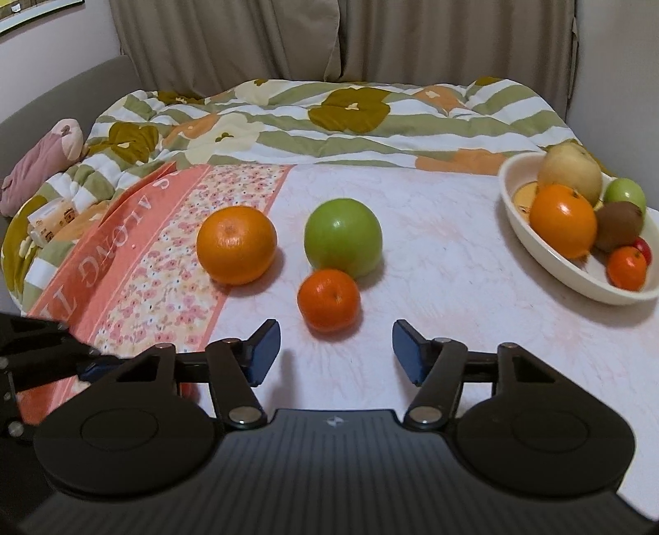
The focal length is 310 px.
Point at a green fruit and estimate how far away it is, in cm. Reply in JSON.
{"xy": [342, 231], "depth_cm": 18.6}
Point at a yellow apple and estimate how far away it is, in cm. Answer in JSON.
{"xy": [568, 164], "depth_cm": 20.3}
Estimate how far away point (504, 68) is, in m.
0.98
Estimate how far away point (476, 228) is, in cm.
23.7
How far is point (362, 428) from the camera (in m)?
0.05
